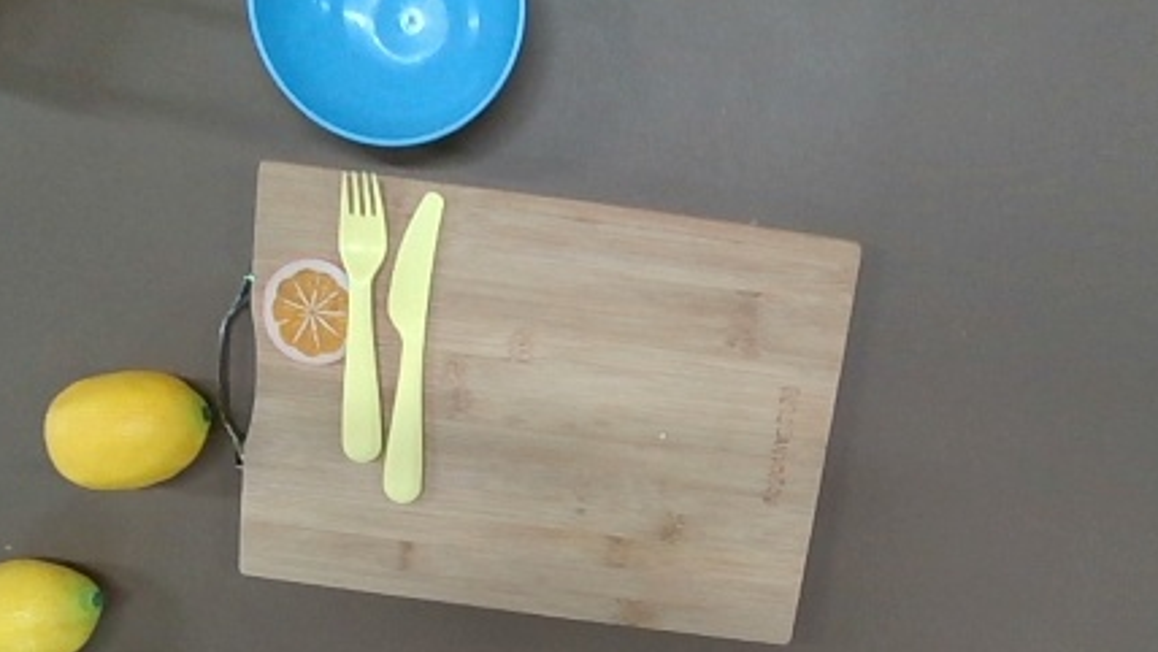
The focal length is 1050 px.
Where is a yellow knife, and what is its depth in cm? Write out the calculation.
Location: (412, 277)
Endpoints: (397, 501), (418, 207)
Size in the image = sqrt((418 - 397)^2 + (501 - 207)^2) = 295 px
Actual size: about 16.5 cm
Distance = focal length * actual size / size in the image = 1050 * 16.5 / 295 = 58.7 cm
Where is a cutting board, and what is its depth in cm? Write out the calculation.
Location: (634, 366)
Endpoints: (257, 367), (825, 445)
Size in the image = sqrt((825 - 257)^2 + (445 - 367)^2) = 573 px
Actual size: about 32.4 cm
Distance = focal length * actual size / size in the image = 1050 * 32.4 / 573 = 59.4 cm
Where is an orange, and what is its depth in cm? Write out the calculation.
Location: (304, 309)
Endpoints: (305, 261), (305, 363)
Size in the image = 363 - 261 = 102 px
Actual size: about 5.6 cm
Distance = focal length * actual size / size in the image = 1050 * 5.6 / 102 = 57.6 cm
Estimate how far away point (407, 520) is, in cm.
61.0
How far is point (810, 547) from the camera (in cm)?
62.4
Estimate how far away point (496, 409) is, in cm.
59.4
